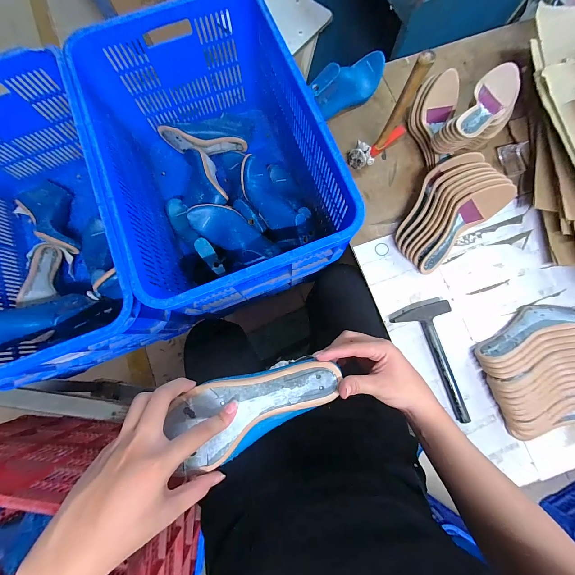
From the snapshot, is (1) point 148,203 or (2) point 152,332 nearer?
(2) point 152,332

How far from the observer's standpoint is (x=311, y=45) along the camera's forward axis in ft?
3.51

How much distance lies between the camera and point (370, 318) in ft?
1.95

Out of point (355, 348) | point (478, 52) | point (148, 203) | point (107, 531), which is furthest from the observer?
point (478, 52)

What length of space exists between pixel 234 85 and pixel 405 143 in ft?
1.68

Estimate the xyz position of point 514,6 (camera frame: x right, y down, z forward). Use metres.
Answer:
(0.673, -0.832, 0.807)

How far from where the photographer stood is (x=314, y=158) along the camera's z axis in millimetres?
596

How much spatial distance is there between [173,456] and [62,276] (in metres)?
0.74

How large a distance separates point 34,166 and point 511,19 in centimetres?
147.6

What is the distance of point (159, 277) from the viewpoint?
0.55m

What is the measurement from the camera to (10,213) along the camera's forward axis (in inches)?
31.06

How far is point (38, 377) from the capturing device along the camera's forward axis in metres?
0.61

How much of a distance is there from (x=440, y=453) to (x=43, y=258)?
0.94 metres

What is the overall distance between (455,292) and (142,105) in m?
0.92

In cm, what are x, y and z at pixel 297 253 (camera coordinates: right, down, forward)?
(1.7, -5.8, 46.1)

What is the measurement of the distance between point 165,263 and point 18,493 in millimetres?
494

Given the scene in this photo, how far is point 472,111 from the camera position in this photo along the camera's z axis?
555mm

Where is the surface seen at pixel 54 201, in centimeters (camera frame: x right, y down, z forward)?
(-64.6, -24.0, 75.6)

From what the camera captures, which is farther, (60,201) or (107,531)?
(60,201)

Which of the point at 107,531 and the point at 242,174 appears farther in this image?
the point at 242,174

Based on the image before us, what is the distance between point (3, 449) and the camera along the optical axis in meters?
0.62

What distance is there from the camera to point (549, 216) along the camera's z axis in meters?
0.59

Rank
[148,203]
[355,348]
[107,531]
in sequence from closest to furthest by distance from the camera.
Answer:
[107,531] → [355,348] → [148,203]
